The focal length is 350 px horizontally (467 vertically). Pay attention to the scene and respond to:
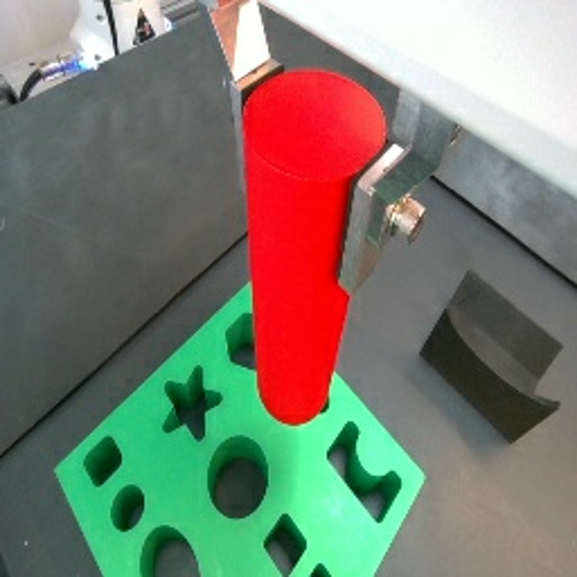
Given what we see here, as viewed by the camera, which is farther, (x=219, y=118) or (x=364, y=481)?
(x=219, y=118)

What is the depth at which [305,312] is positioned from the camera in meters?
0.152

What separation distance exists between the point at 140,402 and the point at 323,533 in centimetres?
18.5

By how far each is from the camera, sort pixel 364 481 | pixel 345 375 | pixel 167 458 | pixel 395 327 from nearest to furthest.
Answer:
pixel 167 458 → pixel 364 481 → pixel 345 375 → pixel 395 327

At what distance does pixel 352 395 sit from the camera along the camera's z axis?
34.6cm

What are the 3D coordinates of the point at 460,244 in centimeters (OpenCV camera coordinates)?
(26.4, -5.1, 51.7)

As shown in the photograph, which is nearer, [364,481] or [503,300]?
[364,481]

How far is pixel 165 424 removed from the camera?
0.327 metres

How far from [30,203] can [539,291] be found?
0.623m

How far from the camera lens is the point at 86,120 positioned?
36.2 centimetres

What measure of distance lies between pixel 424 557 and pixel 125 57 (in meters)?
0.486

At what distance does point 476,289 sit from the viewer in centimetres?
44.0

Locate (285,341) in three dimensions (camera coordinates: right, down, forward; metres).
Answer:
(0.002, 0.018, 0.168)

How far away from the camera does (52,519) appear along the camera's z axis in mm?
325

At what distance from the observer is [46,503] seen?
1.084 ft

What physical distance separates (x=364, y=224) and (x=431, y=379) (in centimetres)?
34.8

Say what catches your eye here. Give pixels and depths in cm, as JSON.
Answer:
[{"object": "green block", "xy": [136, 485], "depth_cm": 29.7}, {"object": "tall bright red cylinder", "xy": [298, 251], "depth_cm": 13.1}]

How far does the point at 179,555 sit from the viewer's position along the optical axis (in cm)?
31.8
